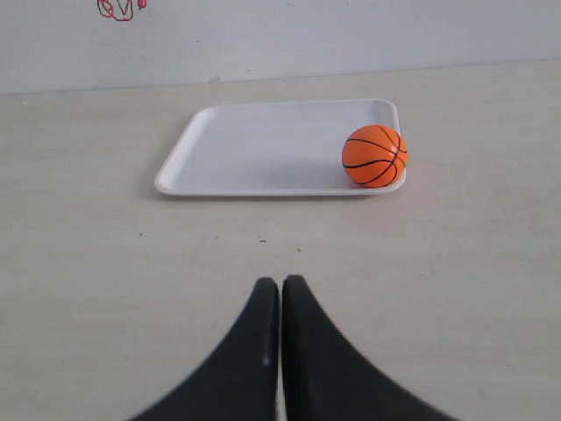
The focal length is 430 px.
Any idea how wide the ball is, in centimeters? 5.8
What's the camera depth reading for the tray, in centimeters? 50.3
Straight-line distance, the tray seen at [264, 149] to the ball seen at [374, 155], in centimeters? 15.9
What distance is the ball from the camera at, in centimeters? 38.2
